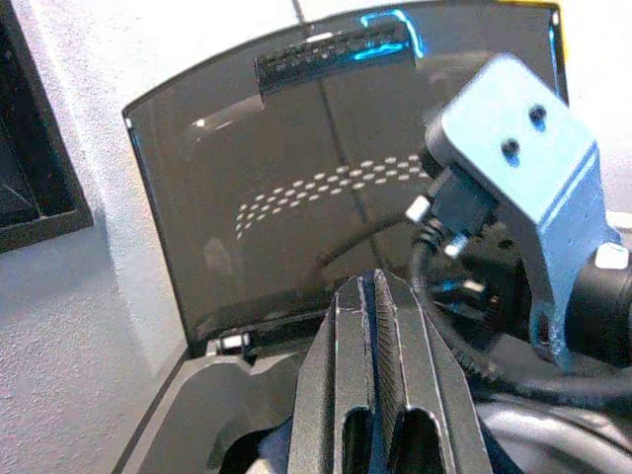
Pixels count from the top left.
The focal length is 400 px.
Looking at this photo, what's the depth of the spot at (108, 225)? 59 cm, roughly.
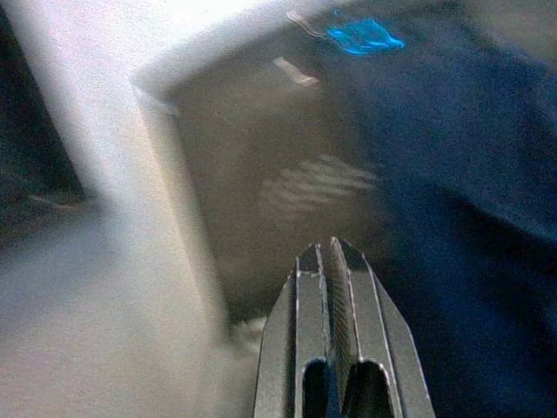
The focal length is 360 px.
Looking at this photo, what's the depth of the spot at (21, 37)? 40 cm, roughly.
